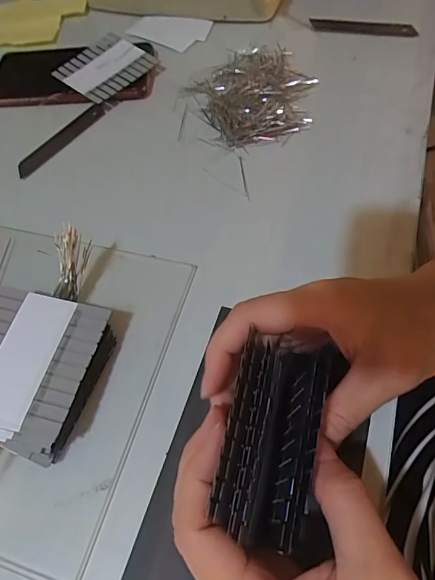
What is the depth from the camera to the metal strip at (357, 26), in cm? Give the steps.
Edge pixels: (311, 26), (418, 33)
Real size across the line of sight ≈ 10.9 cm
Size in pixels = sqrt((418 - 311)^2 + (33 - 26)^2) = 107 px
Focal length ≈ 430 px
Distance = focal length * real size / size in pixels = 430 * 10.9 / 107 = 43.8 cm
